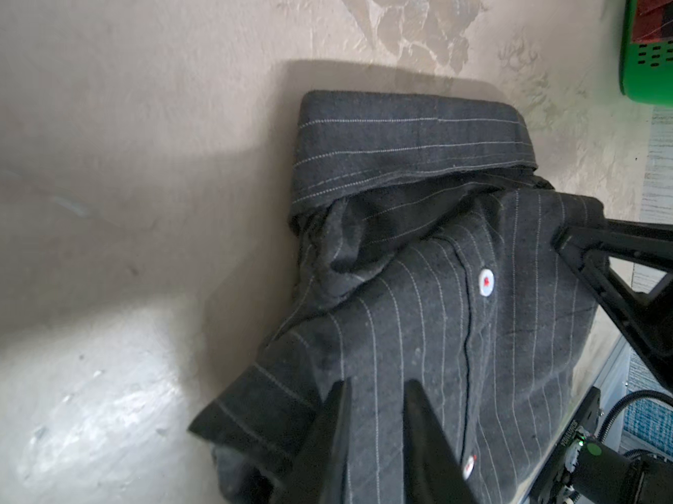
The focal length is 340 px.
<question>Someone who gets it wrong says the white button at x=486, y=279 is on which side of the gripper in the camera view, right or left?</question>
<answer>left</answer>
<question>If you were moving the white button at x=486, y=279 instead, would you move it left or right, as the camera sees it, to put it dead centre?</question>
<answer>left</answer>
